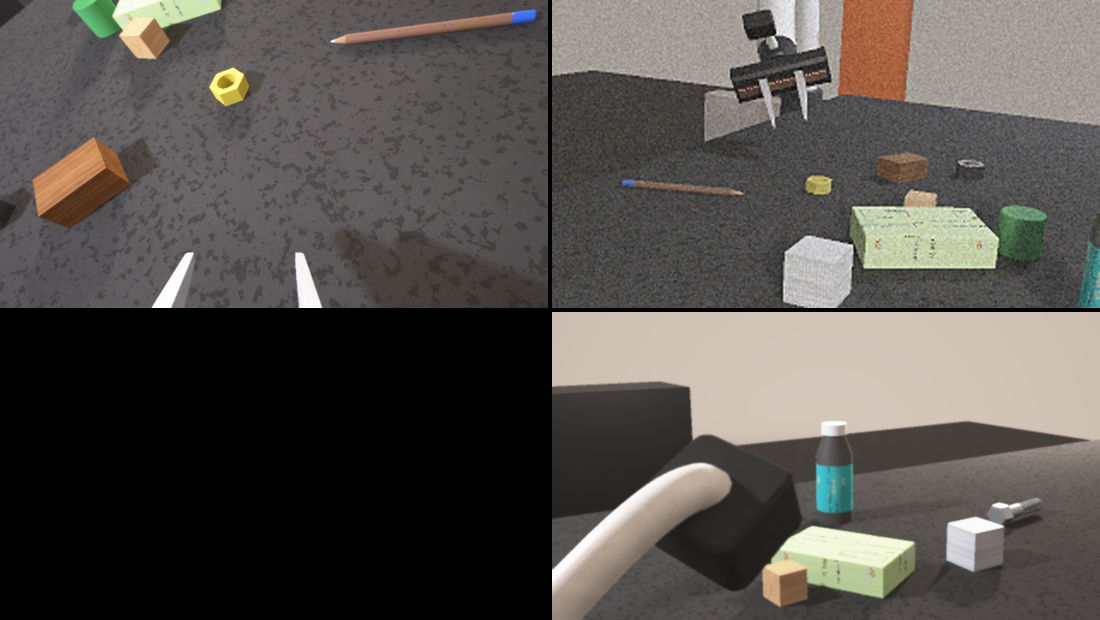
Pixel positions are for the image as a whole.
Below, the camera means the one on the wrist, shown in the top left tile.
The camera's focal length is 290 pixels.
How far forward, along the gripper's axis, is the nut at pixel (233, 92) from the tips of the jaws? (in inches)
Estimated 5.4 inches.

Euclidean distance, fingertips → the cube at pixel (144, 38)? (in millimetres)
Approximately 259 millimetres.

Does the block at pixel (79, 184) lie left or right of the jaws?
I'm going with left.

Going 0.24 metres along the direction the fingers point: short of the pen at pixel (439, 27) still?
nope

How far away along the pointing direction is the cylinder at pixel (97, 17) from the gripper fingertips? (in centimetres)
Roughly 29.2 centimetres ahead of the tips.

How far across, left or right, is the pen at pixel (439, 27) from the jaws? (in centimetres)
Should be 13.4 centimetres right.

